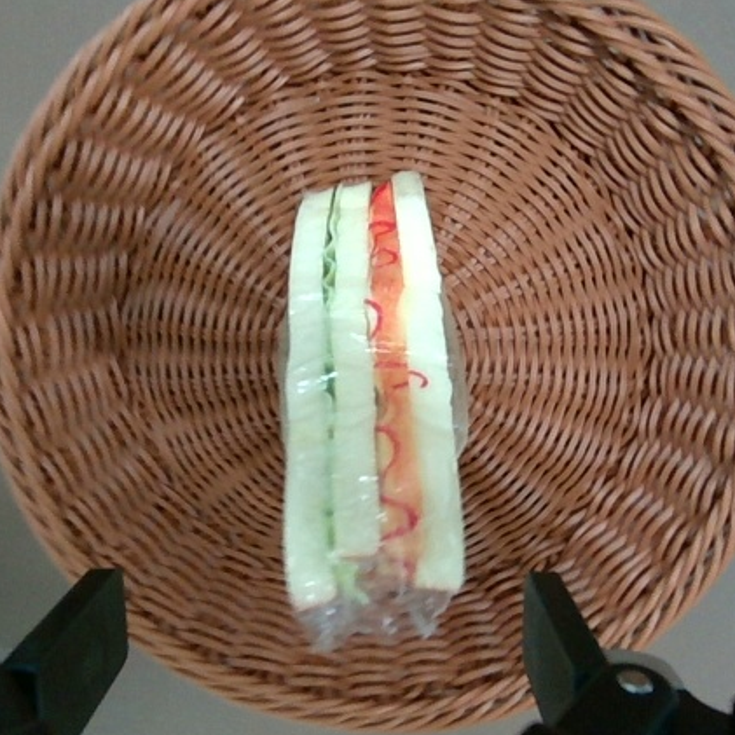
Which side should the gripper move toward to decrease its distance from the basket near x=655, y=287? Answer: right
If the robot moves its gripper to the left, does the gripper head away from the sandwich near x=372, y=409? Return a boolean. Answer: true
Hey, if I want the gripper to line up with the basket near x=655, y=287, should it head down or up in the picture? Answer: up
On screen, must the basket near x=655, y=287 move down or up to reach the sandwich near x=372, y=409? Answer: down
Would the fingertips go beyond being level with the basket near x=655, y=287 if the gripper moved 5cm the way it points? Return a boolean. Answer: false
